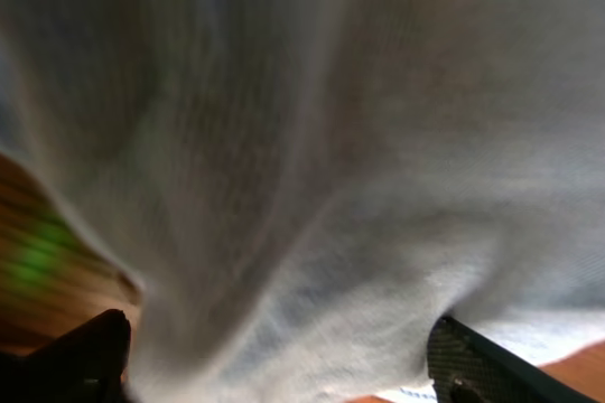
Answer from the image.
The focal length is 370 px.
Work out how much the end effector should move sideways and vertically to point at the cloth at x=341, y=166.
A: right: 11 millimeters; down: 50 millimeters B: right: 11 millimeters; up: 50 millimeters
Answer: B
